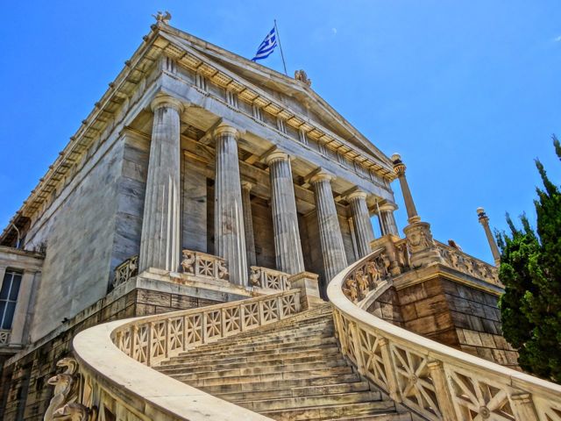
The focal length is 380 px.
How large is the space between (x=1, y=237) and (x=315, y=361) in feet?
103

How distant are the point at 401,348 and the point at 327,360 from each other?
191 centimetres

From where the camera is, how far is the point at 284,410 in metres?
4.31

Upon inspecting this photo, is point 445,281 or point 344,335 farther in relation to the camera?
point 445,281

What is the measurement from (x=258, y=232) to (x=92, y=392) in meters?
18.1

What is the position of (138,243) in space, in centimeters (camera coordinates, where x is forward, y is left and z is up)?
(1413, 528, -122)

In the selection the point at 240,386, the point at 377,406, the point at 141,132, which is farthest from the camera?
the point at 141,132

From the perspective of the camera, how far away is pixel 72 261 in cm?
1614

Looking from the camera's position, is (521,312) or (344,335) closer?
(344,335)

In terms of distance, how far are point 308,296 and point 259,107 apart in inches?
407

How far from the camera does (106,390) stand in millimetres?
3170

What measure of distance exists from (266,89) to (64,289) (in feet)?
44.0

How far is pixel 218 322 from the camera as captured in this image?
9.59m

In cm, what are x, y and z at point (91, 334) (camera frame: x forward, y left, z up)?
(532, 264, -173)

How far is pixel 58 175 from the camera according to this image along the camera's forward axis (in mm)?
21938

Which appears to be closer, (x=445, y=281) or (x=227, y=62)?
(x=445, y=281)

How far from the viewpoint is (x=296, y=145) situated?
1906cm

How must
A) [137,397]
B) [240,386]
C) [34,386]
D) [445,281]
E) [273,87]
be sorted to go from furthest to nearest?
[273,87] → [34,386] → [445,281] → [240,386] → [137,397]

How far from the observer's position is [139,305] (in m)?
9.75

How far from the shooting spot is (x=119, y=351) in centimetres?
413

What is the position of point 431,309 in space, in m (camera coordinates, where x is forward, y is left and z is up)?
(8.23, -3.26, -2.13)

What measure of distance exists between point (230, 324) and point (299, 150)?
36.7ft

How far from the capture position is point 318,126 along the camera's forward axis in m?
20.6
